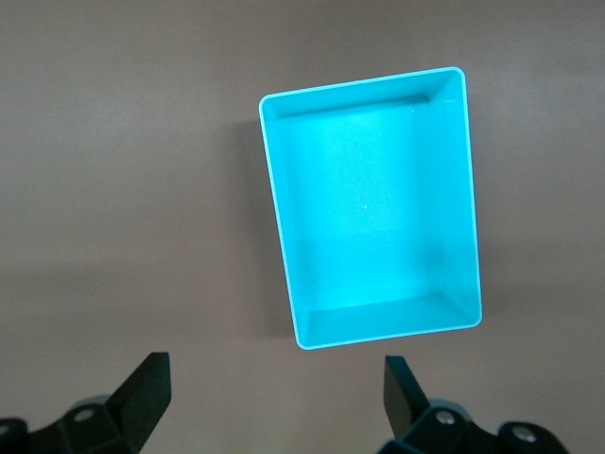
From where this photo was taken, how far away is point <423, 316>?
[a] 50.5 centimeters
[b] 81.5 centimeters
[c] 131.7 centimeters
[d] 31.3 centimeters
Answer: a
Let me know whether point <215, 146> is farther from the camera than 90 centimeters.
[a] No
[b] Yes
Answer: a
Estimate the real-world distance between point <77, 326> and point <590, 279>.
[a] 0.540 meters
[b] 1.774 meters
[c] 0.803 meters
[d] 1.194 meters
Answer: c
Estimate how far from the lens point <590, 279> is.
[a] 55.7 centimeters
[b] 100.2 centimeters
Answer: a
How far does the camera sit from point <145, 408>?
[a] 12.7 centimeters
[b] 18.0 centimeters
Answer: a
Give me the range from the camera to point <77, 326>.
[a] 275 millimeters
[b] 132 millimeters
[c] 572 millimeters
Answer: c
